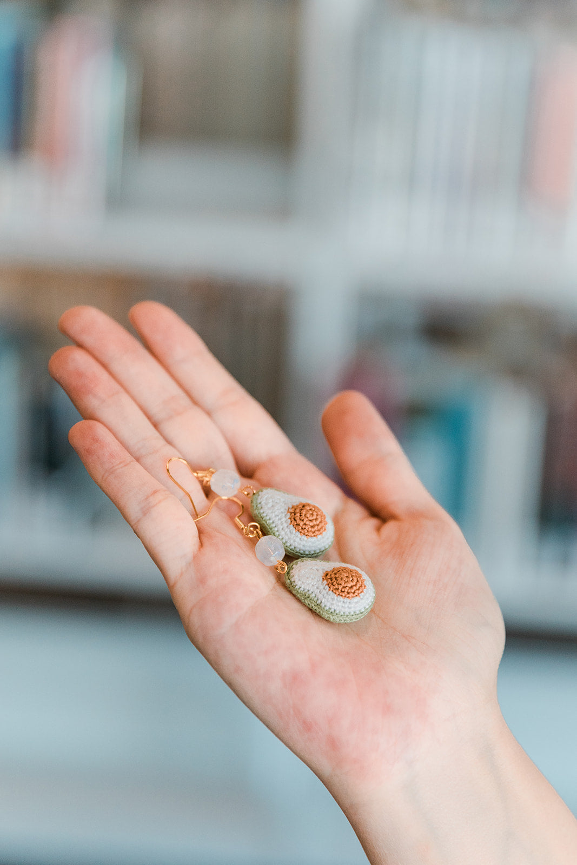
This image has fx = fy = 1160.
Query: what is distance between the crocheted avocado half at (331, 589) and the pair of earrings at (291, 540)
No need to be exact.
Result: I get 3 centimeters.
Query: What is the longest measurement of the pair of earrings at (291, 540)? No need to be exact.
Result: Estimated 8 centimeters.
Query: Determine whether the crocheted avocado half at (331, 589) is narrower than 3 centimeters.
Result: yes
